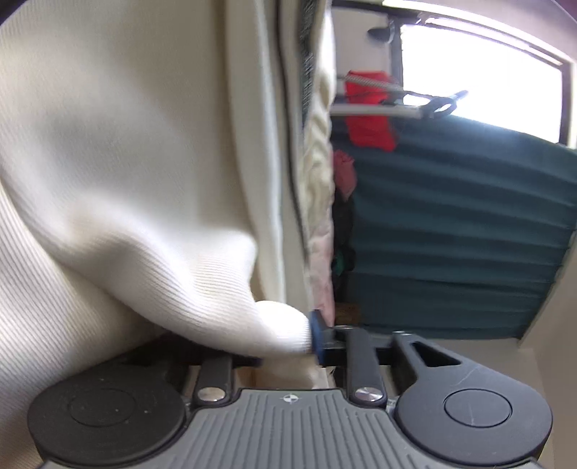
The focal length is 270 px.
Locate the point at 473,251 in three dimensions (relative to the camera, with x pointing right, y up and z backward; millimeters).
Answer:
(1251, -5, -1547)

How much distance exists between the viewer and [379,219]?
5.345ft

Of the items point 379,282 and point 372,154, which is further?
point 379,282

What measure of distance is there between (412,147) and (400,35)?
71.8cm

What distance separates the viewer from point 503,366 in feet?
5.34

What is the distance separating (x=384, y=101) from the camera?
0.86 meters

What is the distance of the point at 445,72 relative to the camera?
1160 mm

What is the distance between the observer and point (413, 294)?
1.88 m

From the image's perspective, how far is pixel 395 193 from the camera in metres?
1.51

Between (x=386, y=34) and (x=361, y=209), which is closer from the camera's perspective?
(x=386, y=34)

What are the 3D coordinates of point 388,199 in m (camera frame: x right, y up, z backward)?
(0.589, 0.308, -1.545)

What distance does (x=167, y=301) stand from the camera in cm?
6.9

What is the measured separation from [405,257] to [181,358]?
72.03 inches

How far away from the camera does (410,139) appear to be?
4.260 ft

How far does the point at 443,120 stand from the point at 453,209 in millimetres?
560

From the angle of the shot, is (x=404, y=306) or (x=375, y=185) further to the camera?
(x=404, y=306)

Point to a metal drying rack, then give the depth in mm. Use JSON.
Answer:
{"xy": [390, 108], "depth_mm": 820}

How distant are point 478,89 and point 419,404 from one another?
1.86 meters
